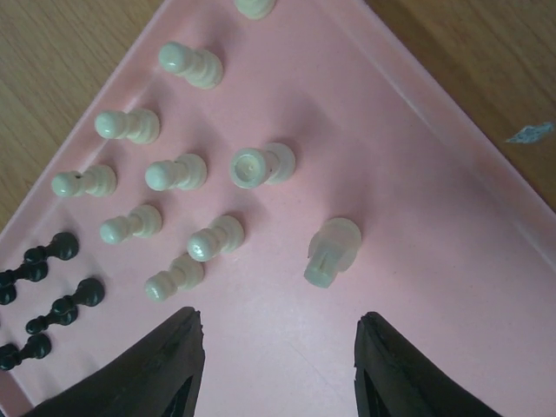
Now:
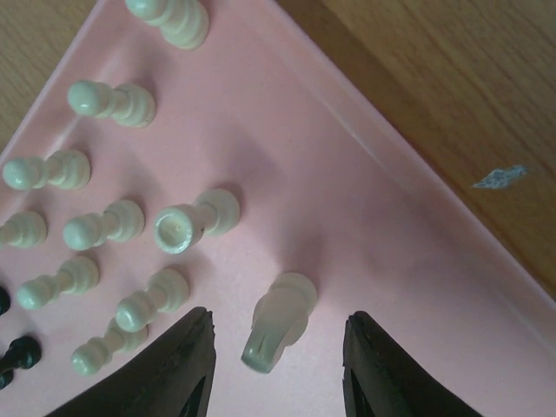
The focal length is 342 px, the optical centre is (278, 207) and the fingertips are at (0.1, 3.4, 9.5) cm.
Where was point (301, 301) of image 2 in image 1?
[351, 237]
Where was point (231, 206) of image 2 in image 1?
[289, 157]
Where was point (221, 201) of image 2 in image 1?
[281, 152]
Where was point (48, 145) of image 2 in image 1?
[123, 105]
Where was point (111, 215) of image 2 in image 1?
[181, 165]
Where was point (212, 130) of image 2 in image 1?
[273, 92]
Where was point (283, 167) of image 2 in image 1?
[337, 123]
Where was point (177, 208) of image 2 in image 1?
[253, 149]
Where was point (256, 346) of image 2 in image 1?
[318, 263]
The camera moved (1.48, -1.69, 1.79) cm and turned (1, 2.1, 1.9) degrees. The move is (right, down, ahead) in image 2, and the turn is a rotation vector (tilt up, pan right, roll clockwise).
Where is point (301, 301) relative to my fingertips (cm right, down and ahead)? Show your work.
Same point in image 1: (351, 237)
Lens distortion: small
Corrected for the turn = (351, 237) rotated by (-1, -2.1, -1.9) degrees = (339, 241)
Parallax in y = 241 - 301 = -60 px
Pixels from centre = 241 - 207 = 34 px
Depth = (focal length * move down - pixels from centre * move ahead) / parallax = (342 * (-1.69) - 34 * 1.79) / (-60) = (-577.98 - 60.86) / (-60) = -638.84 / (-60) = 10.6 cm
Right of the camera = (x - centre x) * depth / focal length = (301 - 278) * 10.6 / 342 = 0.7 cm
Down from the camera = (y - centre y) * depth / focal length = (301 - 207) * 10.6 / 342 = 2.9 cm
Offset = (right, down, depth) - fingertips = (0.7, 2.9, 10.6) - (0.1, 3.4, 9.5) = (0.6, -0.5, 1.1) cm
If I closed now, would that point be between the fingertips? maybe
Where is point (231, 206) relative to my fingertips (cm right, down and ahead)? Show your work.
Same point in image 1: (289, 157)
Lens distortion: small
Corrected for the turn = (289, 157) rotated by (-1, -2.1, -1.9) degrees = (275, 163)
Parallax in x = 275 - 231 = 44 px
Pixels from centre = 275 - 278 = -3 px
Depth = (focal length * move right - pixels from centre * move ahead) / parallax = (342 * 1.48 - (-3) * 1.79) / 44 = (506.16 - (-5.37)) / 44 = 511.53 / 44 = 11.6 cm
Right of the camera = (x - centre x) * depth / focal length = (231 - 278) * 11.6 / 342 = -1.6 cm
Down from the camera = (y - centre y) * depth / focal length = (206 - 207) * 11.6 / 342 = 0.0 cm
Offset = (right, down, depth) - fingertips = (-1.6, 0.0, 11.6) - (0.1, 3.4, 9.5) = (-1.7, -3.4, 2.1) cm
If I closed now, would that point be between the fingertips? no
